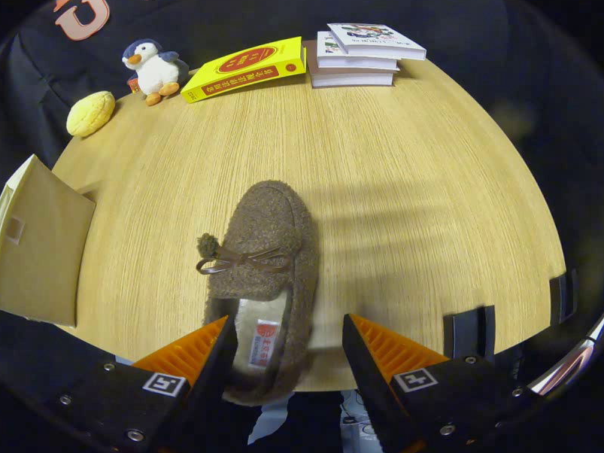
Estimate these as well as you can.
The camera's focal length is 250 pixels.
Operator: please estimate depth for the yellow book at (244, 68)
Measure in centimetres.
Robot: 36.0 cm
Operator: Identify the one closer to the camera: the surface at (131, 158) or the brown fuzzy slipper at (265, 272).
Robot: the brown fuzzy slipper at (265, 272)
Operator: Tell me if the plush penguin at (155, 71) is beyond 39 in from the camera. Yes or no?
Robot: no
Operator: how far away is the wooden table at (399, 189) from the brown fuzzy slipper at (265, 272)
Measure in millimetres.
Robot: 192 mm
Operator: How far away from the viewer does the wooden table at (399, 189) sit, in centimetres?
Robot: 27.3 cm
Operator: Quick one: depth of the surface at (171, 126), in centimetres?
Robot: 40.2 cm
